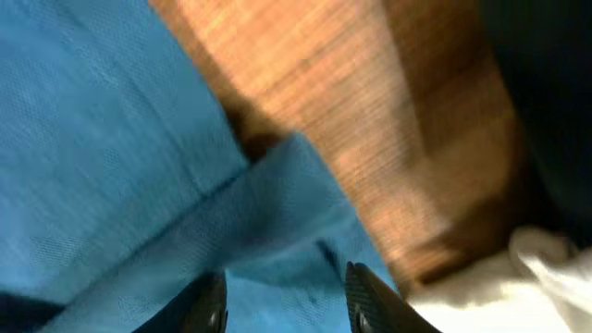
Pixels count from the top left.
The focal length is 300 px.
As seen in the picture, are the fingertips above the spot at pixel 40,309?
Yes
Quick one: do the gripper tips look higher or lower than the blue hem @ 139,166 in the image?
Lower
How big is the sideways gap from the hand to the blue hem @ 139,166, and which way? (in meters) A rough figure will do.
0.05 m left
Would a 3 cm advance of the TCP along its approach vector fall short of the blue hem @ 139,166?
No
